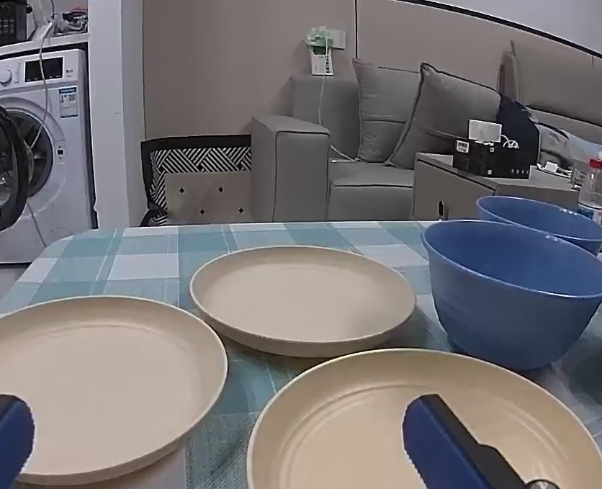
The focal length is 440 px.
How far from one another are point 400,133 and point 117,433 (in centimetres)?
184.5

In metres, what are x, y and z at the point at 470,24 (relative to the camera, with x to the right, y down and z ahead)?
(0.997, -1.220, 2.135)

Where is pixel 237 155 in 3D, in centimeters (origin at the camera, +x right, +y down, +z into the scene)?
(-30.1, -43.7, 212.8)

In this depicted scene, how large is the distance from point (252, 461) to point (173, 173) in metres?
2.049

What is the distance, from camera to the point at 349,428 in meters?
0.241

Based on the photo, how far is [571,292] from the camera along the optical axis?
338mm

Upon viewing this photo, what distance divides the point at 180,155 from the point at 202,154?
10.9 cm

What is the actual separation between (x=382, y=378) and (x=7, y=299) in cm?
35.9

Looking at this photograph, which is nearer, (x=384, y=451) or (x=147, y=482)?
(x=147, y=482)

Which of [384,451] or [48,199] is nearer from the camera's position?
[384,451]

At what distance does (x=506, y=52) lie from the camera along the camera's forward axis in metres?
2.203

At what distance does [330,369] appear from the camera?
0.266 m

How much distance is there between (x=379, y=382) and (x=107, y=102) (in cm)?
152.5

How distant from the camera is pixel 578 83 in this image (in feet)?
7.360

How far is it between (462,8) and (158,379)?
254.7cm

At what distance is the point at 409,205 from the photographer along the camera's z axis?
1521mm

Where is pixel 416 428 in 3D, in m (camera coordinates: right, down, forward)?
(0.030, 0.045, 0.101)

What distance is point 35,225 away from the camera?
1.482m

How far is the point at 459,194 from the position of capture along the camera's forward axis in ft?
3.470

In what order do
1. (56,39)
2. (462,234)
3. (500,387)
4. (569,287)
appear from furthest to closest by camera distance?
(56,39)
(462,234)
(569,287)
(500,387)

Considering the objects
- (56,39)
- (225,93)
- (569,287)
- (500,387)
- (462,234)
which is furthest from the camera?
(225,93)

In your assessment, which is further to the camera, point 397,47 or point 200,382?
point 397,47

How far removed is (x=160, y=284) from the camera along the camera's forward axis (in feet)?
1.428
